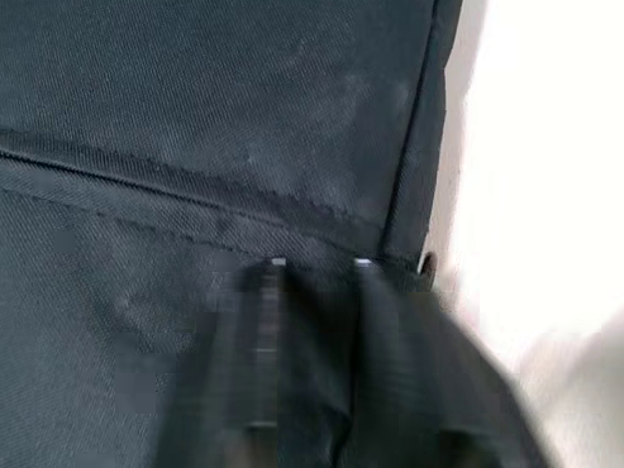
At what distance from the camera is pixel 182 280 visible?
104 mm

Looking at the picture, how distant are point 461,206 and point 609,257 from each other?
0.117 ft

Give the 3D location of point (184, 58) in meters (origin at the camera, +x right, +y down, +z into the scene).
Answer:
(-0.030, -0.041, 0.113)

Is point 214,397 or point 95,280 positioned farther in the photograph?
point 95,280

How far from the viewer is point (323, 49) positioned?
109 mm

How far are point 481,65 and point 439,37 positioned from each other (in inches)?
1.12

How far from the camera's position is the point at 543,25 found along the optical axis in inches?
5.16

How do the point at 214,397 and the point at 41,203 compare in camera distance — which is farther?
the point at 41,203

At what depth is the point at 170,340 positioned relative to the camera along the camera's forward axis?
0.339 ft

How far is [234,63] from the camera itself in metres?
0.11

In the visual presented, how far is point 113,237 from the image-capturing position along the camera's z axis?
108 mm

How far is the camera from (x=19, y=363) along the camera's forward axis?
0.11 meters

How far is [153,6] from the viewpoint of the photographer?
0.12m

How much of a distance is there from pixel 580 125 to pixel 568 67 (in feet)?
0.05

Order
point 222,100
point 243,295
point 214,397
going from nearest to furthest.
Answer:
point 214,397, point 243,295, point 222,100

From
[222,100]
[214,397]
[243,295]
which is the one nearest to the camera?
[214,397]

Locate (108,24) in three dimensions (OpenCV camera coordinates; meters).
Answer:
(-0.051, -0.052, 0.120)

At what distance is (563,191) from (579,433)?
57mm

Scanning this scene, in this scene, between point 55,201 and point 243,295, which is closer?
point 243,295

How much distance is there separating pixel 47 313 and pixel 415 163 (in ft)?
0.29

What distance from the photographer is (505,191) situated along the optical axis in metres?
0.13

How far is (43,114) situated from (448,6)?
97mm

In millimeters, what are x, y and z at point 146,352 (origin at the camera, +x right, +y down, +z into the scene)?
(-35, 25, 104)
